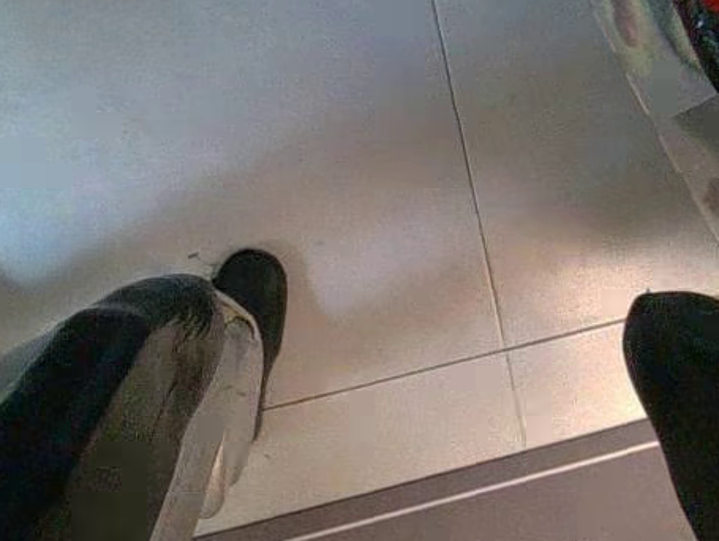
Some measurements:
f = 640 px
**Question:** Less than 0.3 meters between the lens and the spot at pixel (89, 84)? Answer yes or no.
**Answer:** no

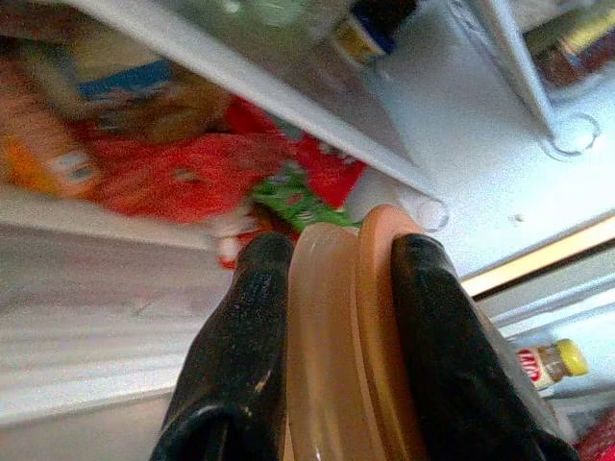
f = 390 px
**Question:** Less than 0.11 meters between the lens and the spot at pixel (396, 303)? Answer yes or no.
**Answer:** yes

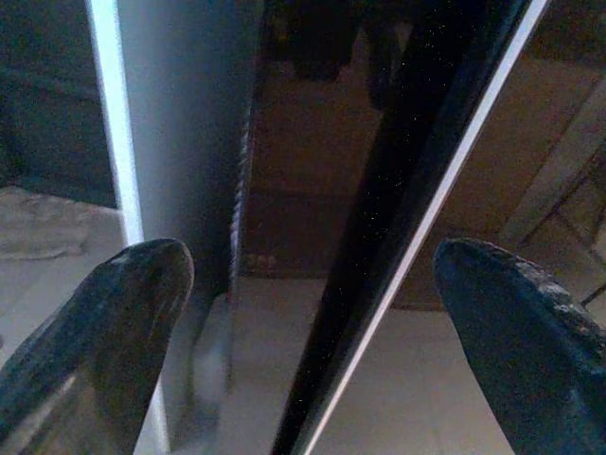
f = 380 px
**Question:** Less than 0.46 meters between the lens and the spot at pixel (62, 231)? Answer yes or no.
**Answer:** no

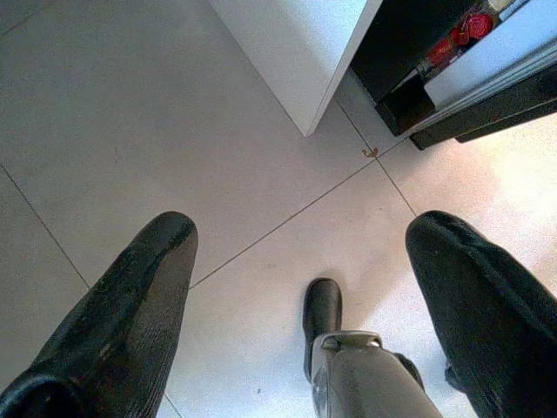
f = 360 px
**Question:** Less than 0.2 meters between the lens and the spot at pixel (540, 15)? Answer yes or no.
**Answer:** no

